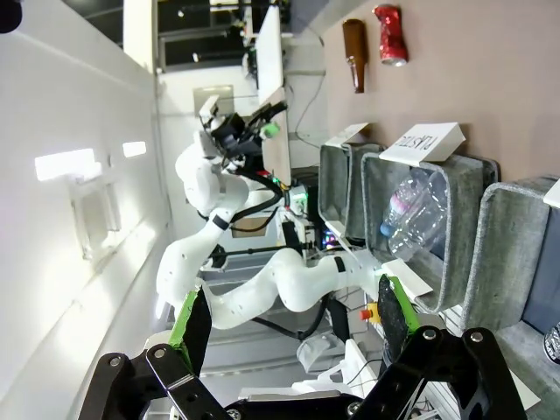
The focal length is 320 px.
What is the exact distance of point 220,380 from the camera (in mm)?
3205

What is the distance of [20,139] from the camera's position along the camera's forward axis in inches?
62.09

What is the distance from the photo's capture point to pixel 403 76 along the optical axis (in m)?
0.58

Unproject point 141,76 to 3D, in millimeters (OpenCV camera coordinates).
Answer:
(-2119, -2120, 4228)

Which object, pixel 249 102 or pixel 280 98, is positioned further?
pixel 249 102

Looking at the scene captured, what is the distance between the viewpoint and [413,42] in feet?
1.68

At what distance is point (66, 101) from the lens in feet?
7.16

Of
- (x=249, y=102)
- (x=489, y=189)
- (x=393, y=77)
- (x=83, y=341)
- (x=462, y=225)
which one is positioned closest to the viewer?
(x=489, y=189)

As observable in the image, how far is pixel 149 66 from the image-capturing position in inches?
176.27

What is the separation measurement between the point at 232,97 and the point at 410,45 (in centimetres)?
520.8

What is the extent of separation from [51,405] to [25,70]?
7.505 ft

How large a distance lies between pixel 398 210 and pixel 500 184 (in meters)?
0.30

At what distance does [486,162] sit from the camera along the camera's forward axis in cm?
38.3

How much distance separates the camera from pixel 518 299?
32.8cm

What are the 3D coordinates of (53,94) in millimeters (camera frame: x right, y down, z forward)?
(-1816, -967, 1964)

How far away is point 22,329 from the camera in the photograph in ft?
4.50

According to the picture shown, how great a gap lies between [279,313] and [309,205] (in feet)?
10.44

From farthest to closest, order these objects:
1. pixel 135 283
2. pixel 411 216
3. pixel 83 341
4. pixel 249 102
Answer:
pixel 249 102, pixel 135 283, pixel 83 341, pixel 411 216

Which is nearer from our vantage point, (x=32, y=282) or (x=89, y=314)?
(x=32, y=282)

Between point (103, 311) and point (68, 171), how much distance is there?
1278 millimetres

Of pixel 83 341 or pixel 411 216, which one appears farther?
pixel 83 341

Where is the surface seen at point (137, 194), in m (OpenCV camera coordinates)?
(-1.834, -0.268, 3.825)

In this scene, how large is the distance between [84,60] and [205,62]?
3014mm
